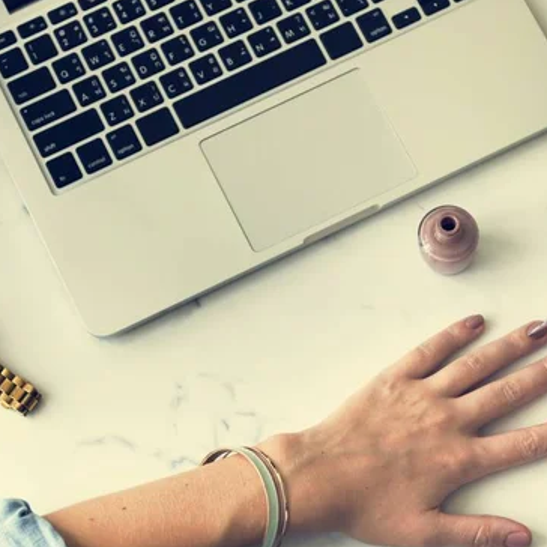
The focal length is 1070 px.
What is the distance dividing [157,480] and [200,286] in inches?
5.9

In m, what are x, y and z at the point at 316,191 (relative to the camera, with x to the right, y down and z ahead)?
(0.03, -0.06, 0.82)

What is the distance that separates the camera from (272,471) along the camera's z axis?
79cm

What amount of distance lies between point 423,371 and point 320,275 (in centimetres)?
11

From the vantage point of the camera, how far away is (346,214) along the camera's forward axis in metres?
0.82

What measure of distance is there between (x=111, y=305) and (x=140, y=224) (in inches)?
2.6

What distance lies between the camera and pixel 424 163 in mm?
821

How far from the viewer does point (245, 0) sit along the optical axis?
2.76ft

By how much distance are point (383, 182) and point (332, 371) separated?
0.50ft

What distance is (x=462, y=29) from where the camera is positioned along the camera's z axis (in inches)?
32.7

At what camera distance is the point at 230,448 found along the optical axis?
0.82m

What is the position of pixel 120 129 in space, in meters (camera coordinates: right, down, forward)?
(-0.12, -0.11, 0.83)

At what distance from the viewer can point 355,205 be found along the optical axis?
0.82 metres

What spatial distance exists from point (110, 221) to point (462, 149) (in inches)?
10.9

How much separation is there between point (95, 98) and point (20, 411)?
249mm

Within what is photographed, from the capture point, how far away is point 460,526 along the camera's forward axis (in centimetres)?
76

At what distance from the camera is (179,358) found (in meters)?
0.83

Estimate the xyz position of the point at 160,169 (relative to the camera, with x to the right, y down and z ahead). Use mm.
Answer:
(-88, -81, 830)
